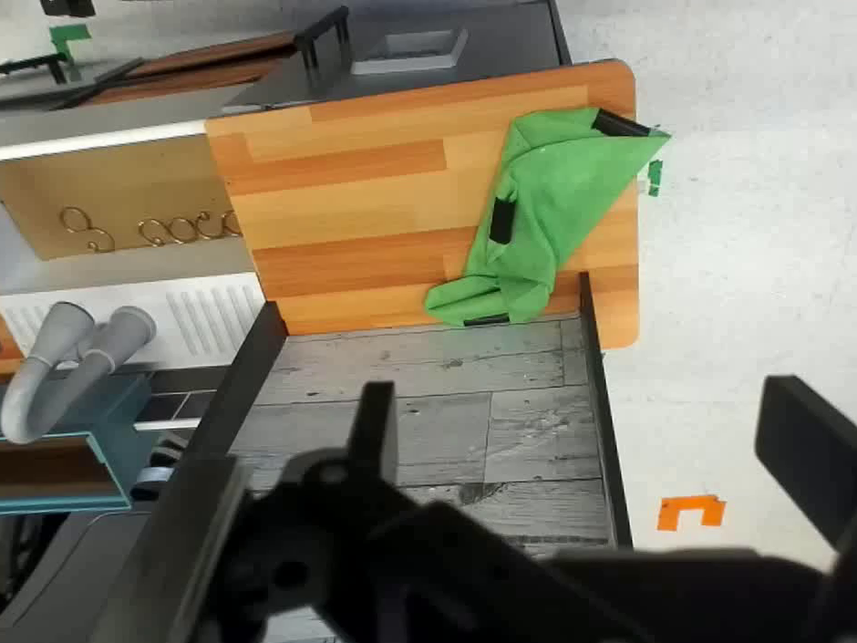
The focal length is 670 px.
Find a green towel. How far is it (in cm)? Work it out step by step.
Pixel: (567, 170)
Opposite edges: (449, 323), (604, 111)
Span in the image = √((604 − 449)² + (323 − 111)²) = 263 px
Real span ≈ 26.1 cm
Depth = focal length × real span ÷ span in the image = 670 × 26.1 ÷ 263 = 66.5 cm
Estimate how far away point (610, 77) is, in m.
0.574
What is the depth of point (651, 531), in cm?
166.0
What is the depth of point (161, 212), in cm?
78.5
